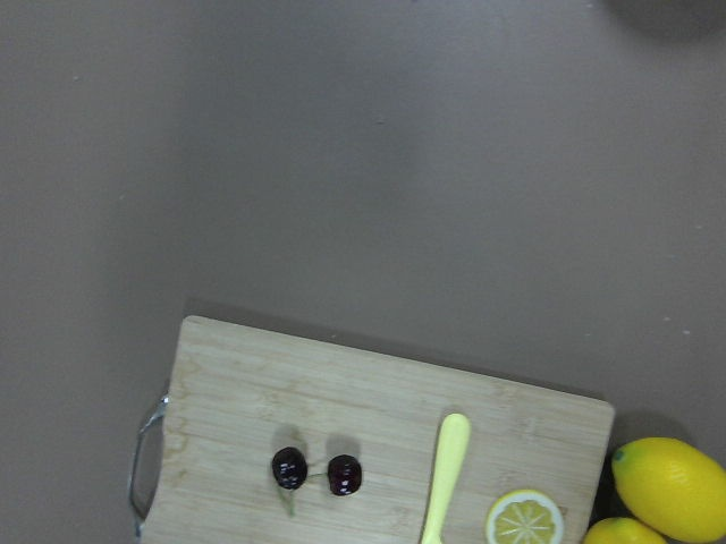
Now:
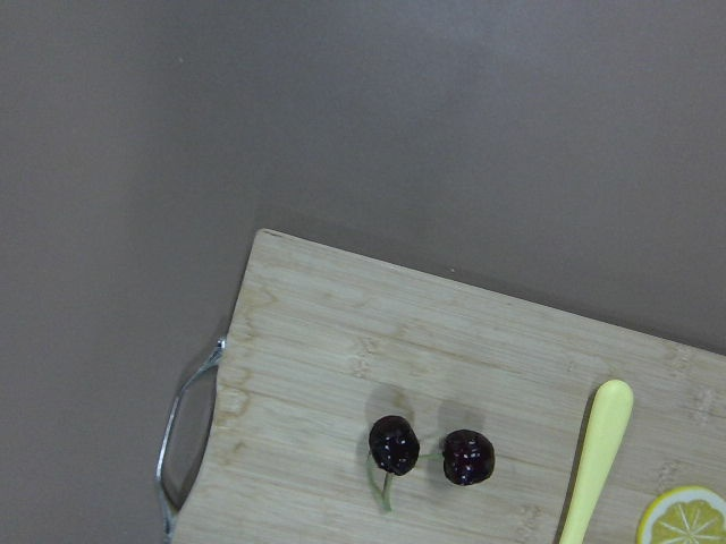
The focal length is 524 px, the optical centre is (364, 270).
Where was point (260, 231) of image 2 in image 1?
[185, 319]
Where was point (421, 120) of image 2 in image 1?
[302, 226]
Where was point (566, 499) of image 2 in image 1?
[427, 502]
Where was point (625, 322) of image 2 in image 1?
[471, 366]
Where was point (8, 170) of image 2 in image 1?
[9, 285]
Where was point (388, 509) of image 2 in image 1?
[293, 514]
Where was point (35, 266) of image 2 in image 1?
[33, 351]
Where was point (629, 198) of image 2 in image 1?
[466, 273]
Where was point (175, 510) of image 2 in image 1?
[142, 519]
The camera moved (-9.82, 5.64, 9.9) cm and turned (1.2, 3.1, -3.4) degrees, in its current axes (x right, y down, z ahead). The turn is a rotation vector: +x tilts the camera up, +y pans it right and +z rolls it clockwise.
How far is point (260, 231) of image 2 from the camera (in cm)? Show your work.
In image 1: (185, 319)
Lens distortion: small
Without the rotation = (185, 319) rotated by (-1.2, -3.1, 3.4) degrees = (149, 319)
Parallax in x = 149 - 260 = -111 px
Pixels from centre = 149 - 364 = -215 px
Depth = (focal length · move right - pixels from centre · move ahead) / parallax = (524 · (-9.82) - (-215) · 9.9) / (-111) = (-5145.68 - (-2128.5)) / (-111) = -3017.18 / (-111) = 27.2 cm
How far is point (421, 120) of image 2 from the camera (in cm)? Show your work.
In image 1: (302, 226)
Lens distortion: small
Without the rotation = (302, 226) rotated by (-1.2, -3.1, 3.4) degrees = (276, 232)
Parallax in x = 276 - 421 = -145 px
Pixels from centre = 276 - 364 = -88 px
Depth = (focal length · move right - pixels from centre · move ahead) / parallax = (524 · (-9.82) - (-88) · 9.9) / (-145) = (-5145.68 - (-871.2)) / (-145) = -4274.48 / (-145) = 29.5 cm
